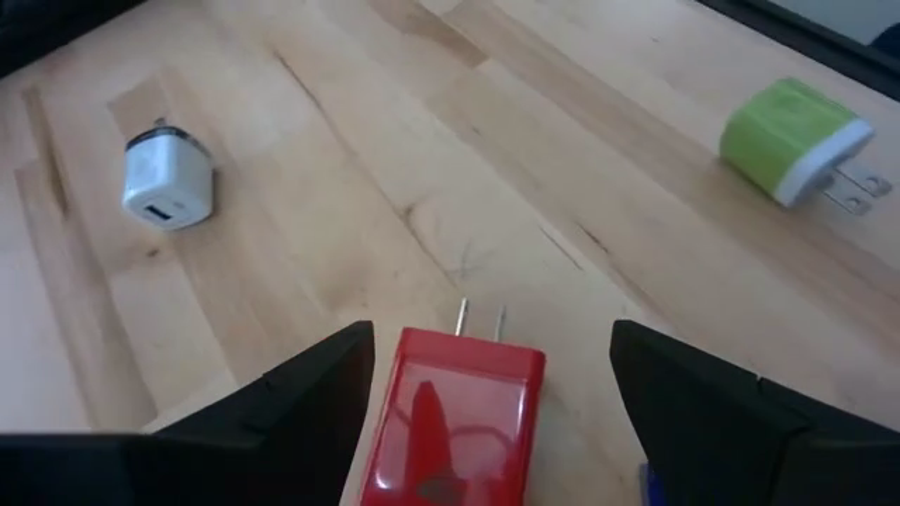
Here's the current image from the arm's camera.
1. How big is the sideways gap from the hand to the red plug-in charger seen at <450, 420>, and which way?
1.1 cm left
2. How big is the sideways gap from the hand to the white charger seen at <166, 179>, and which way?
13.0 cm left
3. Vertically, in the gripper's view, how far is the red plug-in charger seen at <450, 420> from the jaws' center line?
3.1 cm down
4. In the wrist camera image, does the gripper need to move up or down to point straight at the white charger seen at <166, 179>?
up
